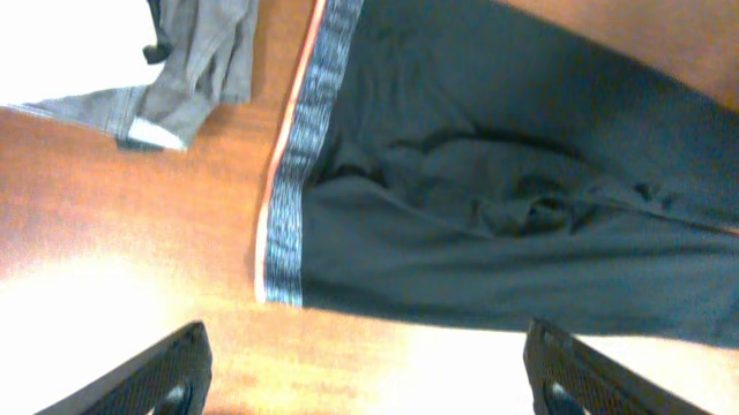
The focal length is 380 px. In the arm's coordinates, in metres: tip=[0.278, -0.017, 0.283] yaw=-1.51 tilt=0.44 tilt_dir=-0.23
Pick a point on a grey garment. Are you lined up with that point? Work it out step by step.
Grey garment: pixel (203, 80)
Where the gripper would land: (331, 232)
Error right in the picture ≈ -0.116 m
Error up in the picture ≈ 0.139 m
Picture right, in the arm's axes = (cos(yaw), sin(yaw)) = (cos(-1.51), sin(-1.51)) = (0.061, -0.998)
Picture up, in the arm's axes = (-sin(yaw), cos(yaw)) = (0.998, 0.061)
Move = error right × picture right + error up × picture up = -0.116 × (0.061, -0.998) + 0.139 × (0.998, 0.061) = (0.132, 0.124) m
New position = tip + move = (0.278, -0.017) + (0.132, 0.124) = (0.410, 0.107) m
Length of the move = √(0.132² + 0.124²) = 0.181 m
Lined up (within 0.02 m)? 0.181 ≥ 0.02, so no
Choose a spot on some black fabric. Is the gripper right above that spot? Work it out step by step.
Black fabric: pixel (522, 189)
Where the gripper would land: (331, 232)
Error right in the picture ≈ 0.205 m
Error up in the picture ≈ 0.046 m
Picture right, in the arm's axes = (cos(yaw), sin(yaw)) = (cos(-1.51), sin(-1.51)) = (0.061, -0.998)
Picture up, in the arm's axes = (-sin(yaw), cos(yaw)) = (0.998, 0.061)
Move = error right × picture right + error up × picture up = 0.205 × (0.061, -0.998) + 0.046 × (0.998, 0.061) = (0.058, -0.202) m
New position = tip + move = (0.278, -0.017) + (0.058, -0.202) = (0.336, -0.219) m
Length of the move = √(0.058² + (-0.202)²) = 0.210 m
Lined up (within 0.02 m)? 0.210 ≥ 0.02, so no
